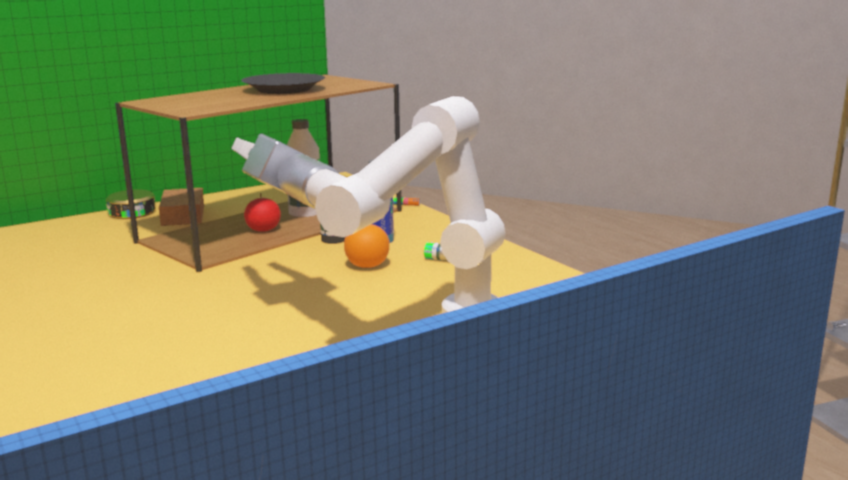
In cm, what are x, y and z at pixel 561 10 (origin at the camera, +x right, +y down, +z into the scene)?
(66.0, -110.1, 397.9)

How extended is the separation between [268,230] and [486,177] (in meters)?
3.072

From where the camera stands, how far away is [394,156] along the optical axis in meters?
0.937

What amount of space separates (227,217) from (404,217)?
0.320 meters

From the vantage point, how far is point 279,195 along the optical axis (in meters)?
1.653

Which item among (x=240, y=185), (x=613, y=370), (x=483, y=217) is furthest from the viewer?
(x=240, y=185)

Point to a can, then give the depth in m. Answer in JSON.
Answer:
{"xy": [121, 206], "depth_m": 1.502}

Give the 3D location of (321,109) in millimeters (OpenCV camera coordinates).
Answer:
(-229, -291, 1852)

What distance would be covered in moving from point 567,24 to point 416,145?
325.4 cm

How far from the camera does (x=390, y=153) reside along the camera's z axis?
94.0cm

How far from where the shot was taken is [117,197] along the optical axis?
1524mm

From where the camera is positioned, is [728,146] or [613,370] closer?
[613,370]

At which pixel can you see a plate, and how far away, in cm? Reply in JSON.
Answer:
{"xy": [283, 79], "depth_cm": 145.7}

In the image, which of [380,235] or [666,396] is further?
[380,235]

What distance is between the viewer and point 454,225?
3.247ft

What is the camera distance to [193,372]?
949mm

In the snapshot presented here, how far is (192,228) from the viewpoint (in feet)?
4.034

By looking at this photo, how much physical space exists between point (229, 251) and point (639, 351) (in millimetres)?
769

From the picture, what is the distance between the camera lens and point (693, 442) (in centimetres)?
84.0
